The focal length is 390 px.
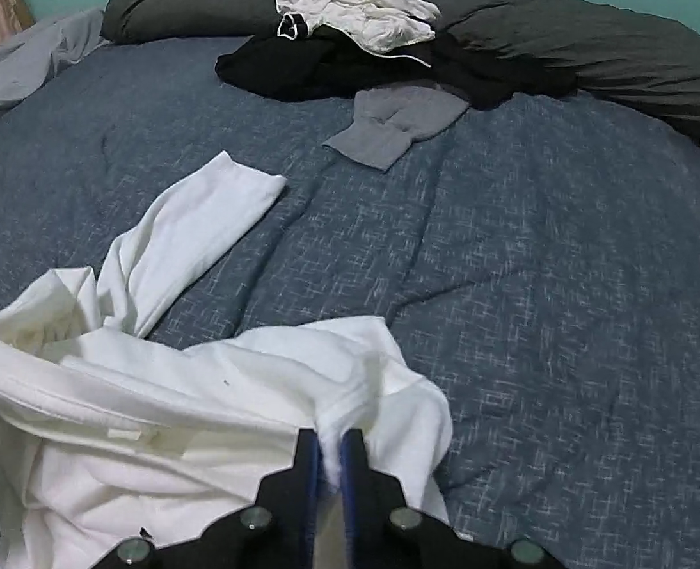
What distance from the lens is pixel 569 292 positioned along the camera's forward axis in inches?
10.99

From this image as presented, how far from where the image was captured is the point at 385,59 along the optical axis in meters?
0.472

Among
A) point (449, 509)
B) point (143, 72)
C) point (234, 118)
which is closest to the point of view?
point (449, 509)

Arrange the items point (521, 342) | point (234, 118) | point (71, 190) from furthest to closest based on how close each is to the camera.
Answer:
point (234, 118) → point (71, 190) → point (521, 342)

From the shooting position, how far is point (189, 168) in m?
0.394

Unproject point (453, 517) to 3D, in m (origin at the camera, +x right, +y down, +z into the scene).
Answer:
(0.058, 0.124, 0.182)

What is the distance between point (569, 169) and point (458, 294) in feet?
0.847

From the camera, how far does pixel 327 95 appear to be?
0.489 m

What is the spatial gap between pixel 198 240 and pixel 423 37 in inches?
16.88

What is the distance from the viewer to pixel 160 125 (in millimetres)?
471

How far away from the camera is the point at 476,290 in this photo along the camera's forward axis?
0.915 feet

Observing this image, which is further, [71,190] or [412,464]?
[71,190]

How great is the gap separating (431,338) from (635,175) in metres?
0.401

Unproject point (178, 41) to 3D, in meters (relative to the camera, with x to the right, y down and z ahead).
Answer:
(-0.394, -0.607, 0.756)

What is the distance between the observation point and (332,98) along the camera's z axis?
0.491 m

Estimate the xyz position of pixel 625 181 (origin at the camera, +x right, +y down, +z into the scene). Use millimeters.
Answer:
(342, -141, 393)

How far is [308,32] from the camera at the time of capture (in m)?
0.493

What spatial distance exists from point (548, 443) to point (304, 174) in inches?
12.18

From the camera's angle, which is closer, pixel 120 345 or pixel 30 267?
pixel 120 345

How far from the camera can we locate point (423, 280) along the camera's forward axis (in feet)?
0.931

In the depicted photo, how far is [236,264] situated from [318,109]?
0.279m

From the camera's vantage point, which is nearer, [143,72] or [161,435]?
[161,435]

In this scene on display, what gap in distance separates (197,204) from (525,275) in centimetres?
28.4
